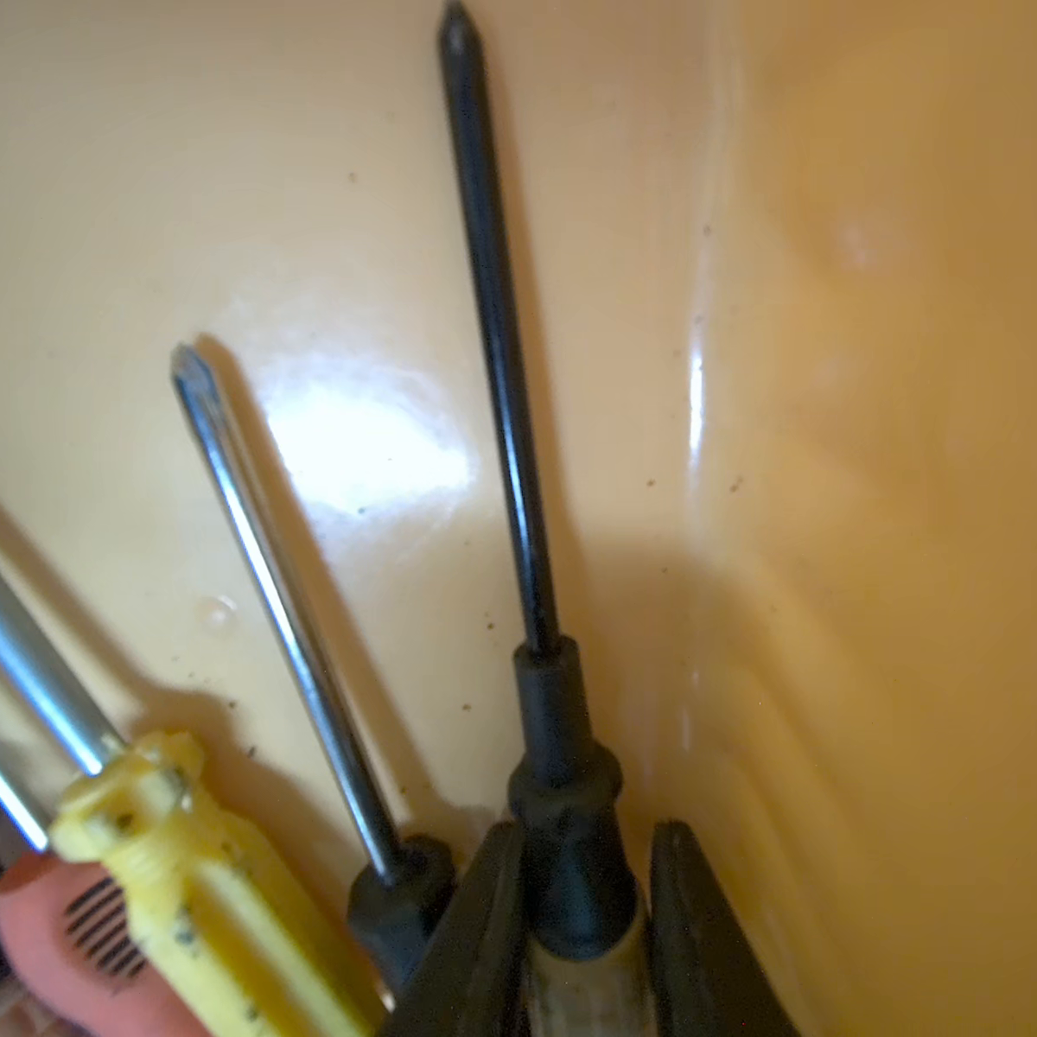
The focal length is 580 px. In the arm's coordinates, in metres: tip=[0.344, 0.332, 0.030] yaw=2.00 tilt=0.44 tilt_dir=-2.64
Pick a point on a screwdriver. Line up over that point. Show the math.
Screwdriver: pixel (587, 956)
Spot straight below the gripper: (573, 852)
Offset right in the image ≈ 0.003 m
Offset up in the image ≈ -0.003 m
Image right, in the arm's axes = (cos(yaw), sin(yaw)) = (cos(2.00), sin(2.00)) = (-0.416, 0.909)
Image up, in the arm's axes = (-sin(yaw), cos(yaw)) = (-0.909, -0.416)
Move = offset right × image right + offset up × image up = 0.003 × (-0.416, 0.909) + (-0.003) × (-0.909, -0.416) = (0.001, 0.004) m
New position = tip + move = (0.344, 0.332) + (0.001, 0.004) = (0.345, 0.336) m
Length of the move = √(0.001² + 0.004²) = 0.004 m
Lined up before moving (within 0.02 m)? 0.004 < 0.02, so yes
